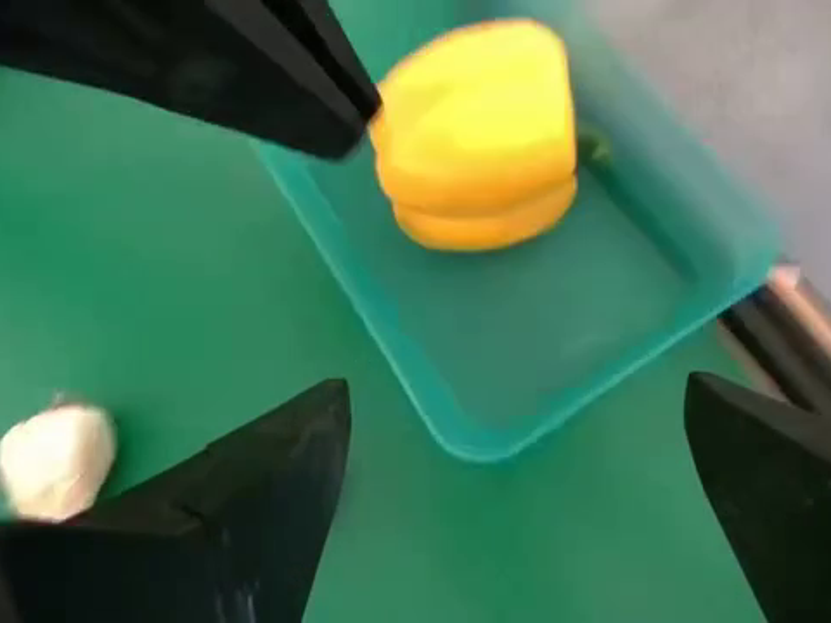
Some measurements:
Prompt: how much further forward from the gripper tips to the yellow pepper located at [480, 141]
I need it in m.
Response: 0.106

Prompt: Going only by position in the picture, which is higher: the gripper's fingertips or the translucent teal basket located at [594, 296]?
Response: the translucent teal basket located at [594, 296]

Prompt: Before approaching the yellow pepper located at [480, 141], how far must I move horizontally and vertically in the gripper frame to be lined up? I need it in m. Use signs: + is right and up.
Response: -0.001, 0.042

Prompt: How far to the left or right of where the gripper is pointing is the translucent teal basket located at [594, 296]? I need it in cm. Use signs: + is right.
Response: 5.2

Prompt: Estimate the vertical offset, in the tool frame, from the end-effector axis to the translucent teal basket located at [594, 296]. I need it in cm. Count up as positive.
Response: -2.7

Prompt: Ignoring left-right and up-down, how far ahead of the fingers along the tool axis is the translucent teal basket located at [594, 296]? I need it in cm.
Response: 14.1

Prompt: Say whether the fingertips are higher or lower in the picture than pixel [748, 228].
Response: lower

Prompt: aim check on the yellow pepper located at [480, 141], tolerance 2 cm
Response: no

